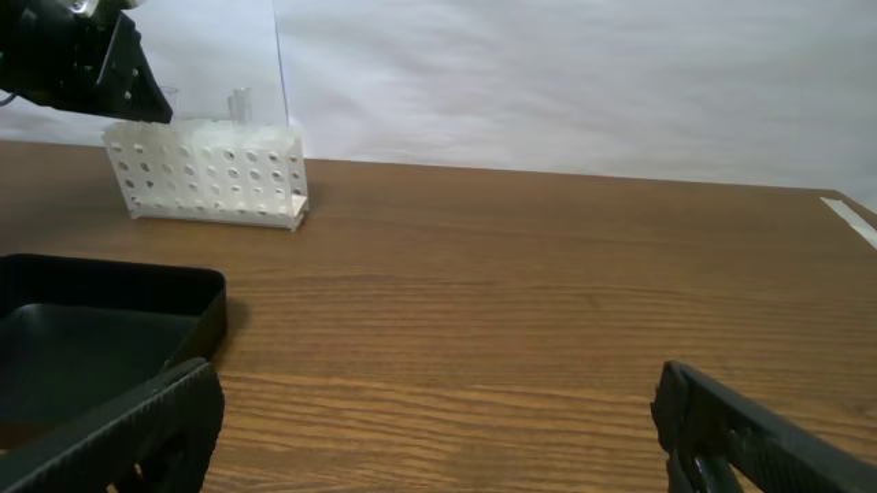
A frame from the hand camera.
1. left shift needed to align gripper with the white perforated rack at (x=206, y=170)? True or false?
true
2. Estimate depth: the white perforated rack. Answer in a sentence.
From where the picture was taken, the white perforated rack is about 43.7 centimeters away.
